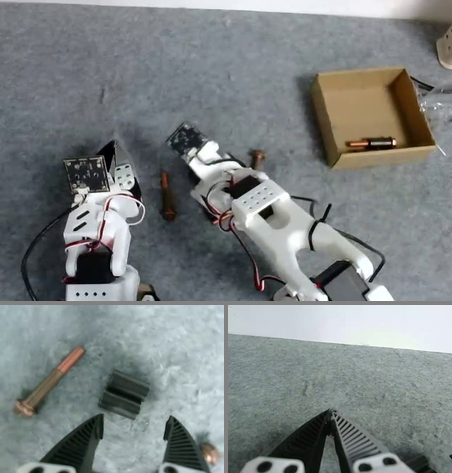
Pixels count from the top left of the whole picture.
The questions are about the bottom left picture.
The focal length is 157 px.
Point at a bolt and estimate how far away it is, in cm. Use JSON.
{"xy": [49, 383], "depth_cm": 13.0}
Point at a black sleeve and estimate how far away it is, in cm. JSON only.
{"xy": [124, 394], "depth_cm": 13.3}
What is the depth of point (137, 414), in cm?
13.2
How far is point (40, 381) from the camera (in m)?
0.14
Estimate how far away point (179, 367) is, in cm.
15.0
